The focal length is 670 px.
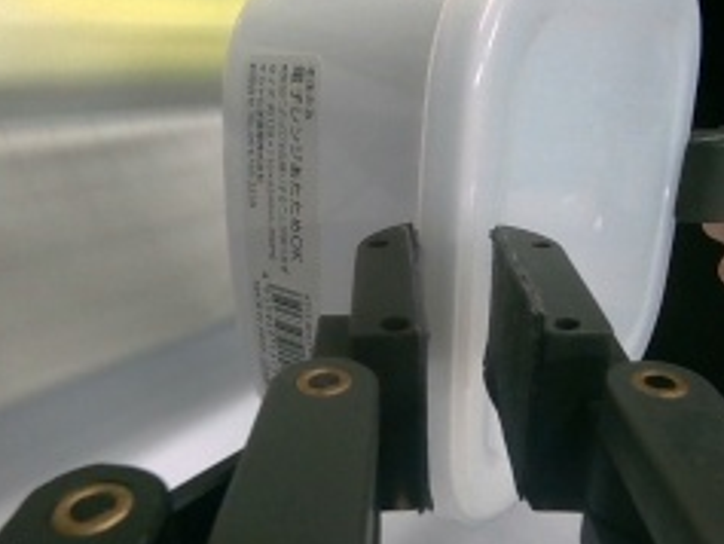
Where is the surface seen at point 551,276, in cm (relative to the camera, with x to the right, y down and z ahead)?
(2.6, 0.1, 9.0)

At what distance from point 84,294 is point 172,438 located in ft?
0.280

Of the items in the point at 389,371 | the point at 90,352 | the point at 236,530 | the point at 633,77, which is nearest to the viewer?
the point at 236,530

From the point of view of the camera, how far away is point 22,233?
0.344 m

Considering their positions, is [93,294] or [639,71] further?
[93,294]

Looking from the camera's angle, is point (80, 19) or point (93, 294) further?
point (80, 19)

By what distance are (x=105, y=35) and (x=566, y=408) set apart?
16.51 inches

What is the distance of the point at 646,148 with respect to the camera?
178mm

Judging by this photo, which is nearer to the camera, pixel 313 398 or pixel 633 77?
pixel 313 398

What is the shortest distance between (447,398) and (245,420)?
28.2cm

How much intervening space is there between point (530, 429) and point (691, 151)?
5.44 inches

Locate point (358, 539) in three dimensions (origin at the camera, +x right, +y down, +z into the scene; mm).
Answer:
(0, 21, 52)

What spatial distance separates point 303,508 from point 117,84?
0.422 metres

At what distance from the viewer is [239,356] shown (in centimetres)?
39.3

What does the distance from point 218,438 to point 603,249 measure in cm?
24.4

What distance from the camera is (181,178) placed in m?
0.426

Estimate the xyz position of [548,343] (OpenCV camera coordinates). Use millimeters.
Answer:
(22, 8, 76)

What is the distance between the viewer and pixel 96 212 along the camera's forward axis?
14.79 inches

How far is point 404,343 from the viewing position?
7.9 centimetres

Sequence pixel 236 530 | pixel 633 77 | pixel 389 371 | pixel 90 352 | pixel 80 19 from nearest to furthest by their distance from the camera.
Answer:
pixel 236 530, pixel 389 371, pixel 633 77, pixel 90 352, pixel 80 19

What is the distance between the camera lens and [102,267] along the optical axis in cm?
36.0

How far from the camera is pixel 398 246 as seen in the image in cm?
10.1

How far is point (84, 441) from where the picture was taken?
31.9 centimetres
